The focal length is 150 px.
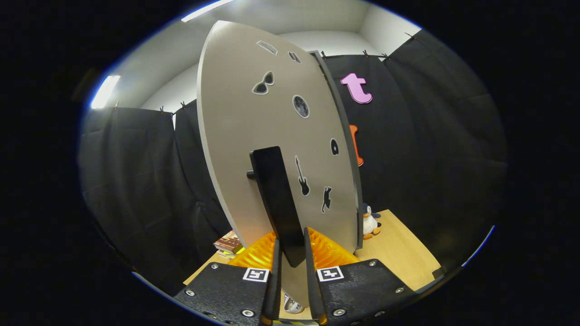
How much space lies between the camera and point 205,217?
3.078 feet

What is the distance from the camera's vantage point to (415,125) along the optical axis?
60.9 centimetres

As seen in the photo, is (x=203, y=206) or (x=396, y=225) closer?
(x=396, y=225)

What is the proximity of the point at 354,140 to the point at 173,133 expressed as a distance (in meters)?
1.269

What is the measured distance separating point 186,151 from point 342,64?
1264 mm

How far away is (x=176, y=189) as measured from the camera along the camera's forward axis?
0.813 metres

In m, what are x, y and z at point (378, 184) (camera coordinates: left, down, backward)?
(-0.467, 0.097, -0.731)

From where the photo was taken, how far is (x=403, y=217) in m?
0.709

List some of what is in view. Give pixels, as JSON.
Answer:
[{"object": "shoe", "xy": [292, 306]}, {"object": "cabinet door", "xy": [253, 127]}]

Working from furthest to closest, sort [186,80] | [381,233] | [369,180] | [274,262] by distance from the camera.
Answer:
[186,80] > [369,180] > [381,233] > [274,262]

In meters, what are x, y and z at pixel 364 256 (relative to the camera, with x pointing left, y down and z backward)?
(-0.281, 0.397, -0.442)

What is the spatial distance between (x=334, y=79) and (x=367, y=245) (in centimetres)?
99.9

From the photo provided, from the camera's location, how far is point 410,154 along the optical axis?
65.3 cm

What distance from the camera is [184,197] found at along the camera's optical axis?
2.798 feet

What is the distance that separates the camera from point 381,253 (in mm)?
416

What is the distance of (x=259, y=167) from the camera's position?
10.7 centimetres

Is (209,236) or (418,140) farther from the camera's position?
(209,236)

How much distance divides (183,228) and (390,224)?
1329 millimetres
